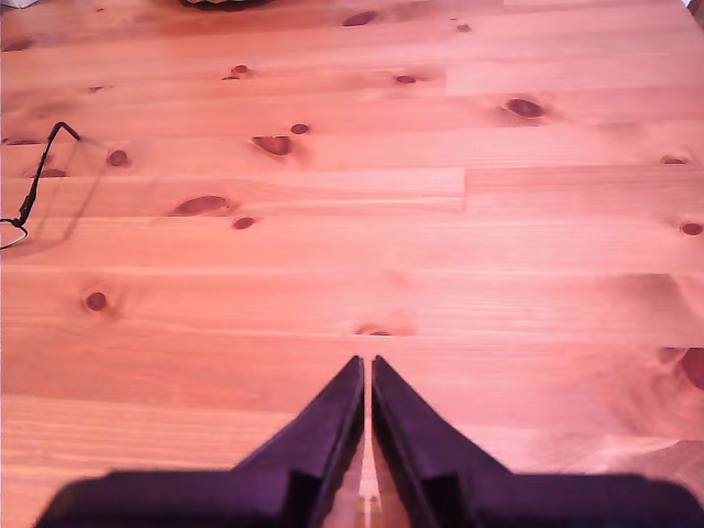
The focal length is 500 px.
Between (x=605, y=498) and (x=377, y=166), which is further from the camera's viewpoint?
(x=377, y=166)

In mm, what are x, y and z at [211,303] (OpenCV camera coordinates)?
(-90, 22, 304)

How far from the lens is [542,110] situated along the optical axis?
358mm

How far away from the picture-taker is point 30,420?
275 millimetres

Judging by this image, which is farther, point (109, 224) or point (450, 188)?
point (109, 224)

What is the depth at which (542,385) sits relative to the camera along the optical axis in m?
0.236

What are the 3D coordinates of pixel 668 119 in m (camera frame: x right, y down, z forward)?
(0.204, -0.097, 0.329)

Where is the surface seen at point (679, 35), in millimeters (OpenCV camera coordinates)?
(247, -178, 383)

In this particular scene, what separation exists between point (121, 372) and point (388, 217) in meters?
0.183

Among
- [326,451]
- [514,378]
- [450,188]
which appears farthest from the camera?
[450,188]

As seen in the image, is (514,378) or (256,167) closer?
(514,378)

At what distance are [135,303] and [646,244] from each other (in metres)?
0.303

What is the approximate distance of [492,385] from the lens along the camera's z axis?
24.1 centimetres

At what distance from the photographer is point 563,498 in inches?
2.11

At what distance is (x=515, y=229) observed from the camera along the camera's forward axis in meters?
0.297

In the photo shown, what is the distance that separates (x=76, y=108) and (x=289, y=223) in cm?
30.5

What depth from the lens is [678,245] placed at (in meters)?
0.270

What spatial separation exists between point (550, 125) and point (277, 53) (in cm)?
27.4

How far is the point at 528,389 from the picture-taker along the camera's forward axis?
9.29 inches

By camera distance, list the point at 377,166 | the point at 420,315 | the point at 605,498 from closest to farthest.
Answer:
the point at 605,498 < the point at 420,315 < the point at 377,166

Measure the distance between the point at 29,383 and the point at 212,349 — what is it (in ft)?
0.365

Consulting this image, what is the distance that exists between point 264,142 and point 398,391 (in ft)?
1.072

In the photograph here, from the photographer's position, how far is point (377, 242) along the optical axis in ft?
1.016
